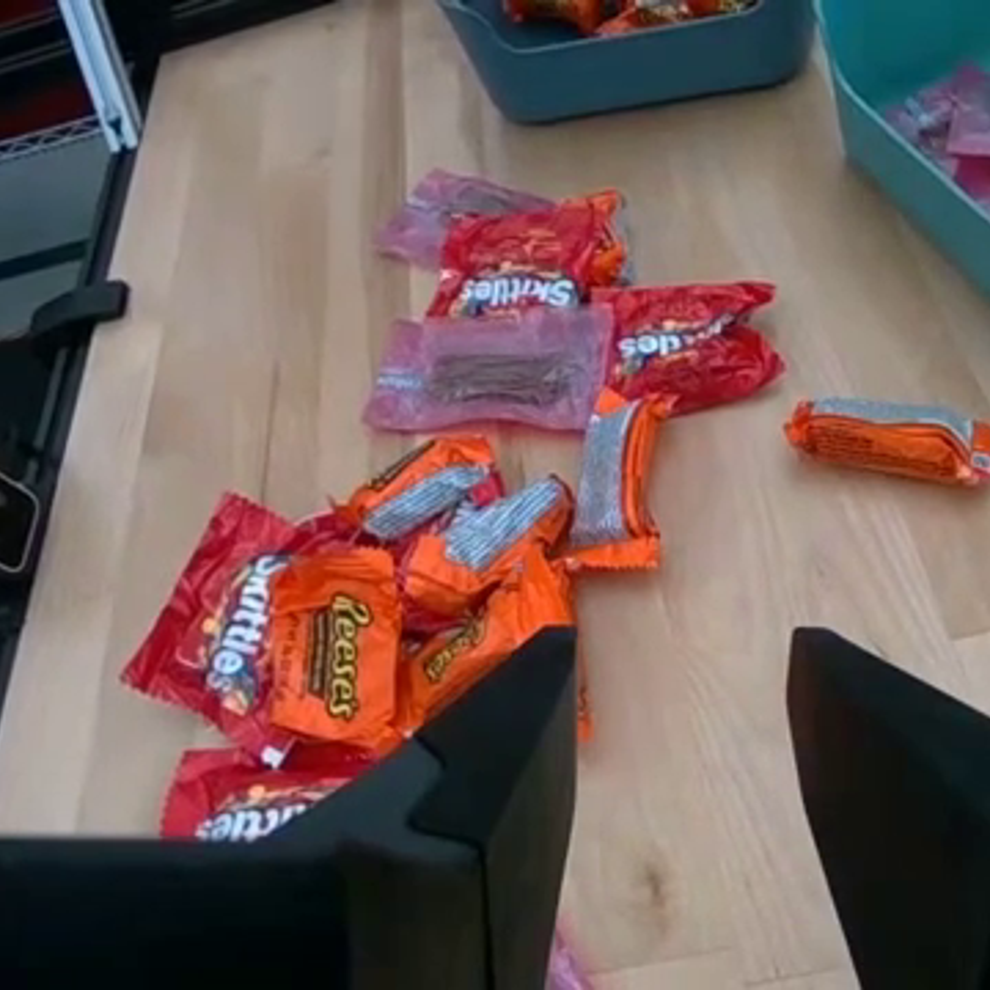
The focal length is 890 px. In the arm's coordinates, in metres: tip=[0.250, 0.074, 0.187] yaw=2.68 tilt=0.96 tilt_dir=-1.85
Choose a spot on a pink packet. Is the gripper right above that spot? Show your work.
Pink packet: pixel (510, 369)
Spot straight below the gripper: (803, 903)
Gap right in the image ≈ -0.102 m
Gap up in the image ≈ 0.223 m
Image right, in the arm's axes = (cos(yaw), sin(yaw)) = (cos(2.68), sin(2.68)) = (-0.895, 0.445)
Image up, in the arm's axes = (-sin(yaw), cos(yaw)) = (-0.445, -0.895)
Move = gap right × image right + gap up × image up = -0.102 × (-0.895, 0.445) + 0.223 × (-0.445, -0.895) = (-0.008, -0.245) m
Goal = tip + move = (0.250, 0.074) + (-0.008, -0.245) = (0.242, -0.171) m
Length of the move = √((-0.008)² + (-0.245)²) = 0.245 m
Lined up (within 0.02 m)? 0.245 ≥ 0.02, so no
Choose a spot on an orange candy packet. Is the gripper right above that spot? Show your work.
Orange candy packet: pixel (914, 441)
Spot straight below the gripper: (803, 903)
Gap right in the image ≈ 0.059 m
Gap up in the image ≈ 0.150 m
Image right, in the arm's axes = (cos(yaw), sin(yaw)) = (cos(2.68), sin(2.68)) = (-0.895, 0.445)
Image up, in the arm's axes = (-sin(yaw), cos(yaw)) = (-0.445, -0.895)
Move = gap right × image right + gap up × image up = 0.059 × (-0.895, 0.445) + 0.150 × (-0.445, -0.895) = (-0.120, -0.108) m
Goal = tip + move = (0.250, 0.074) + (-0.120, -0.108) = (0.130, -0.034) m
Length of the move = √((-0.120)² + (-0.108)²) = 0.161 m
Lined up (within 0.02 m)? 0.161 ≥ 0.02, so no
